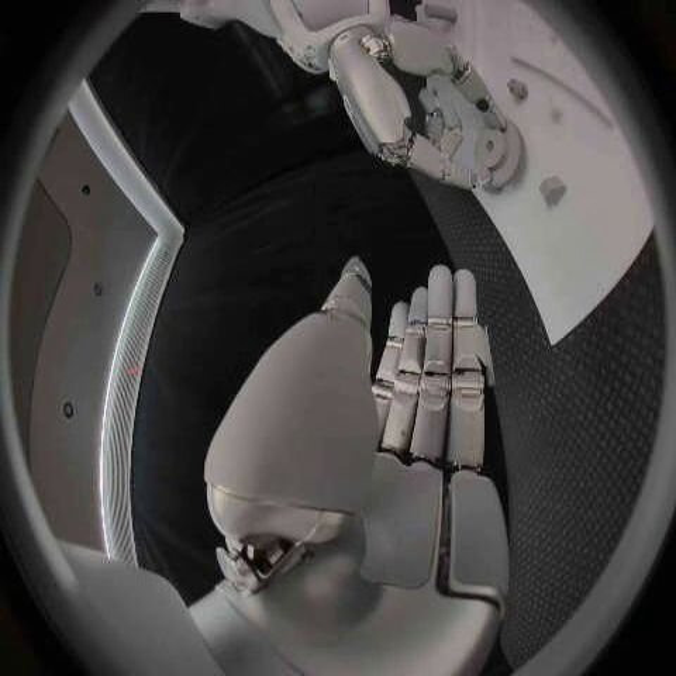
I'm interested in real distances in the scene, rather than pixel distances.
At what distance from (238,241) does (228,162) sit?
600 millimetres

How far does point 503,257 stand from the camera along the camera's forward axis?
180 millimetres

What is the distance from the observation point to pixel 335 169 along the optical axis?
42.03 inches

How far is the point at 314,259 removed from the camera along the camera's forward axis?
0.826 metres

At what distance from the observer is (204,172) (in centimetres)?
105.6

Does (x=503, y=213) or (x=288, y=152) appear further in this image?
(x=288, y=152)

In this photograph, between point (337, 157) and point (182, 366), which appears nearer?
point (182, 366)

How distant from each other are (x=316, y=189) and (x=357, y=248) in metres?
0.511

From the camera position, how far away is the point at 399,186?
89.8 cm

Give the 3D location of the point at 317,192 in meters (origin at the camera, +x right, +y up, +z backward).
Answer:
(-0.141, 0.683, -1.011)

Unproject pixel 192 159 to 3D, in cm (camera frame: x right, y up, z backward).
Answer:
(-111.2, 106.2, -94.4)

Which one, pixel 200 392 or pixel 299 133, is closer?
pixel 200 392

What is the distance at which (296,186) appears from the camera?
1089 mm

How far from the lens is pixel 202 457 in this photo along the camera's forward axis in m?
0.648

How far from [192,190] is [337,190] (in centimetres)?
124.1

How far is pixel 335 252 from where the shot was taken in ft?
2.670

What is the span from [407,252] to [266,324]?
627 millimetres
